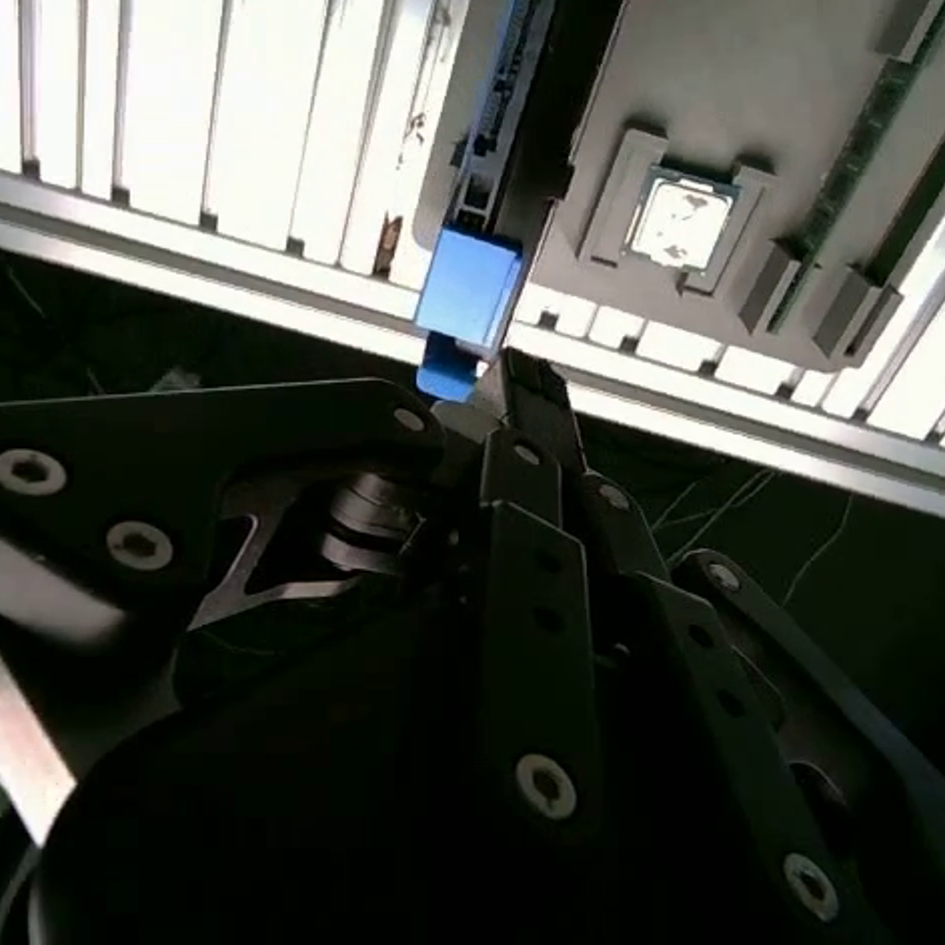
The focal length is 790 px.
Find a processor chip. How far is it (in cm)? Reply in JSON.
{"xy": [683, 215], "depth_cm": 31.7}
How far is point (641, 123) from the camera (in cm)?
31.0
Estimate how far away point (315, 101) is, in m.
0.32
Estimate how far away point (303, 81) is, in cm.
31.9
